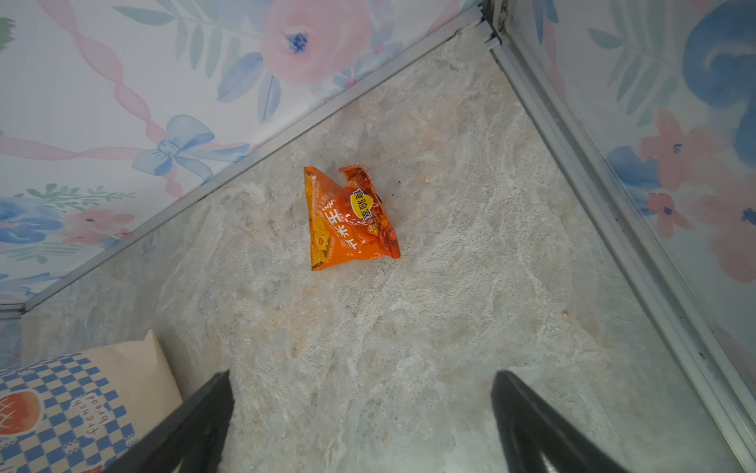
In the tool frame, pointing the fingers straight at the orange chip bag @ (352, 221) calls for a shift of 0.3 cm left and 3.0 cm down.
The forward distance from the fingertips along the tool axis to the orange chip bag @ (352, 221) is 20.7 cm.
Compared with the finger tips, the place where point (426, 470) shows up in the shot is lower.
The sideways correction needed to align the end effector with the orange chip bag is 0.3 cm left.
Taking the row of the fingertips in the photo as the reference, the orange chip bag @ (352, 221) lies above it.
